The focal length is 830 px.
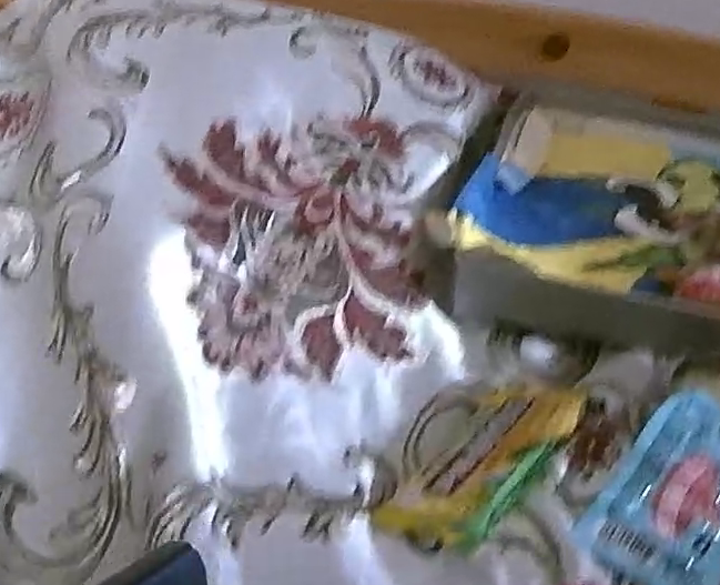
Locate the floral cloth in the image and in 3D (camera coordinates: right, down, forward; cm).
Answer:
(41, 293), at (-14.8, -0.1, 36.2)

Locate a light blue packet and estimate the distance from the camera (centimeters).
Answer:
(670, 494), 32.1 centimeters

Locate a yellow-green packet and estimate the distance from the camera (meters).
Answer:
(478,470), 0.346 meters

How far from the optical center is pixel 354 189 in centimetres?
45.0

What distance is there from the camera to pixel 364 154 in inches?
18.43

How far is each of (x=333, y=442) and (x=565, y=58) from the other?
37.2cm

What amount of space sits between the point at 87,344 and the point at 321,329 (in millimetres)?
119

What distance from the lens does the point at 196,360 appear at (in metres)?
0.350

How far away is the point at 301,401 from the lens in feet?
1.249

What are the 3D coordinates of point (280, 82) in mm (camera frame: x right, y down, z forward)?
(-49, -125, 479)

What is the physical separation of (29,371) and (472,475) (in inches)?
7.80

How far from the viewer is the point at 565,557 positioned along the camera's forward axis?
1.039ft

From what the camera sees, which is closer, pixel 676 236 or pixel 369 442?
pixel 369 442

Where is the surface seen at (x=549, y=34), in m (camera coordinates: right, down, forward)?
(0.140, -0.198, 0.593)

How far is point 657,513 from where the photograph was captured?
317mm

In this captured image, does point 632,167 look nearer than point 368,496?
No

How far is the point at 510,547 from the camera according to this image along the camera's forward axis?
1.056 feet

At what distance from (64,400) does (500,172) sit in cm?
30.4

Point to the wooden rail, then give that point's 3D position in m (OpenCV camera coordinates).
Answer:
(577, 42), at (0.160, -0.192, 0.590)

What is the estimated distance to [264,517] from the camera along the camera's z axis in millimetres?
314

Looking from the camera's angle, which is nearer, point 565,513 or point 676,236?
point 565,513
